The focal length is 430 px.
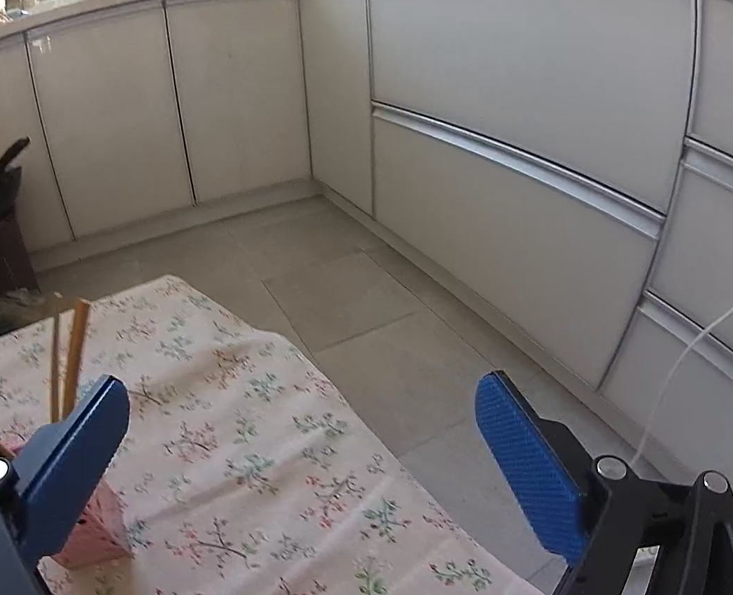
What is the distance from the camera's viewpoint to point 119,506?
0.315 meters

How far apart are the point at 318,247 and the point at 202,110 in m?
0.530

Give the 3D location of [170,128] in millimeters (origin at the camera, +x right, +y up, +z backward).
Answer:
(-552, 479, -1070)

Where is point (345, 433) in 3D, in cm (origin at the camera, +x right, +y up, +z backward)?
(-1.7, -13.1, -40.2)

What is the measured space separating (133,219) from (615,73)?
49.75 inches

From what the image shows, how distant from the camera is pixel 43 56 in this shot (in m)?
0.753

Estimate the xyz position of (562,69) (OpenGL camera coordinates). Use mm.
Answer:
(293, 312, -508)

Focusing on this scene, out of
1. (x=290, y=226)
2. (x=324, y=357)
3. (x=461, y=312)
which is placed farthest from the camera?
(x=290, y=226)

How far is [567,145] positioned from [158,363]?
62.6 cm

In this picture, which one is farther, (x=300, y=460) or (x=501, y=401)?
(x=300, y=460)

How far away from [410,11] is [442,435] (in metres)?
0.791

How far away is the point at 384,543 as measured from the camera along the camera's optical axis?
312 millimetres

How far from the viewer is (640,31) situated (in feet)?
1.236

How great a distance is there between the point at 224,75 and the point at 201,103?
0.352 ft

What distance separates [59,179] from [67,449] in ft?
4.080

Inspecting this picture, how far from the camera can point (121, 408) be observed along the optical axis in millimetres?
96

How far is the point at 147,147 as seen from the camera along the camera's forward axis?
41.78 inches

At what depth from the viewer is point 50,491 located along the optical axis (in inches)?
2.38

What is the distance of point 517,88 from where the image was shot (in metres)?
0.594

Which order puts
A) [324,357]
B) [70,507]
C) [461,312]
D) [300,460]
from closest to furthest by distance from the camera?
[70,507] → [300,460] → [324,357] → [461,312]

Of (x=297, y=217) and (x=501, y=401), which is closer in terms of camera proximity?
(x=501, y=401)

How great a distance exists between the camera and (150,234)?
1217 millimetres

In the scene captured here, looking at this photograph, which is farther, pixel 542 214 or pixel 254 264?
pixel 254 264
